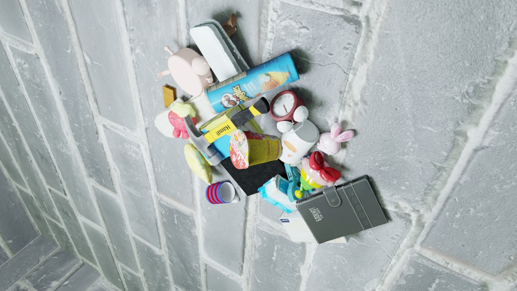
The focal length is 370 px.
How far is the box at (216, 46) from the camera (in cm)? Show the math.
Edges: (201, 23), (234, 75)
True span: about 15.7 cm
Span in the image = sqrt((234 - 201)^2 + (75 - 23)^2) = 62 px
Depth = focal length * true span / span in the image = 370 * 15.7 / 62 = 93.7 cm
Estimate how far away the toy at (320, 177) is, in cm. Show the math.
Edges: (294, 192), (341, 174)
True span: about 13.8 cm
Span in the image = sqrt((341 - 294)^2 + (192 - 174)^2) = 50 px
Depth = focal length * true span / span in the image = 370 * 13.8 / 50 = 102.1 cm
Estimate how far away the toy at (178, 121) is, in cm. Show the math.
Edges: (182, 102), (182, 138)
True span: about 11.1 cm
Span in the image = 138 - 102 = 36 px
Depth = focal length * true span / span in the image = 370 * 11.1 / 36 = 114.1 cm
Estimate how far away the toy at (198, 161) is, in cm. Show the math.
Edges: (184, 146), (212, 182)
True span: about 15.2 cm
Span in the image = sqrt((212 - 184)^2 + (182 - 146)^2) = 46 px
Depth = focal length * true span / span in the image = 370 * 15.2 / 46 = 122.3 cm
